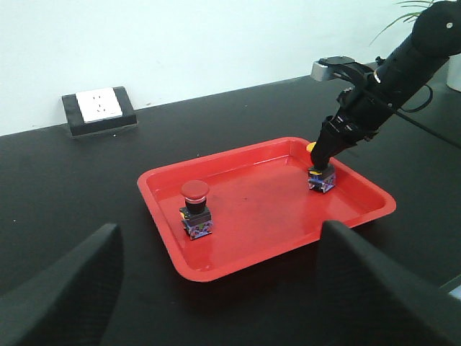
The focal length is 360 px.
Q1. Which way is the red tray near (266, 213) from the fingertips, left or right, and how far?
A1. Should be 7.3 centimetres to the right.

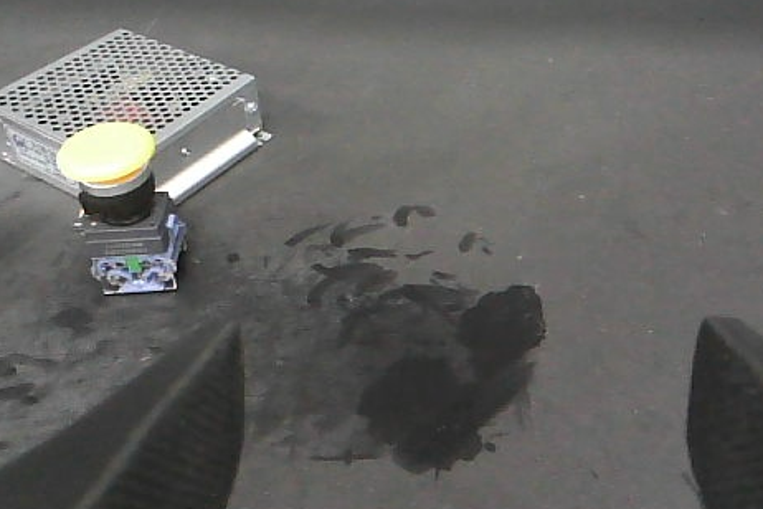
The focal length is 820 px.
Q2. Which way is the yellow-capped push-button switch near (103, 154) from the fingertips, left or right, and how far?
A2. Should be 14.9 centimetres to the left.

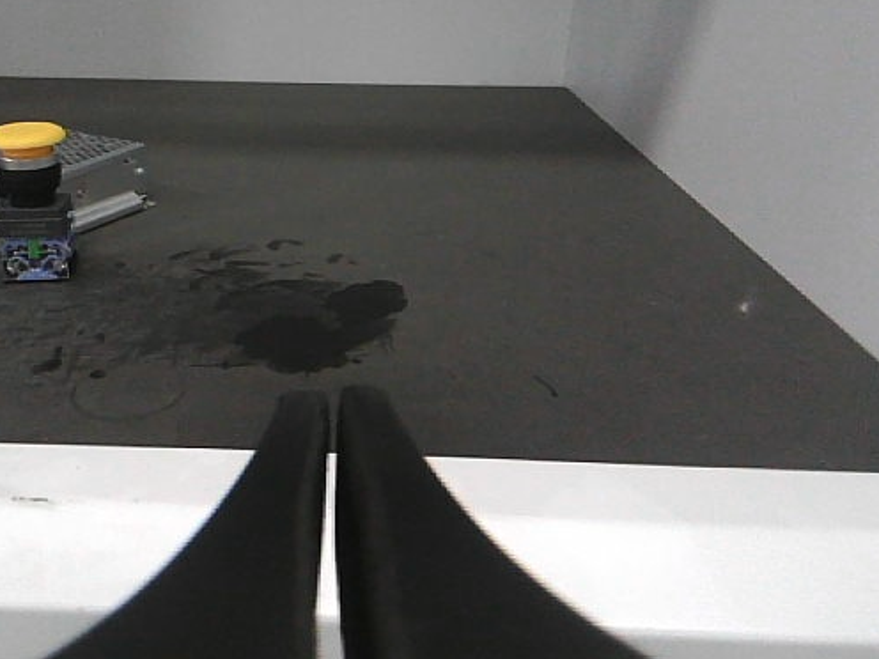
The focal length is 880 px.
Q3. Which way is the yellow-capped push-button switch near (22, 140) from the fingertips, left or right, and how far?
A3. Should be 14.3 centimetres to the left.

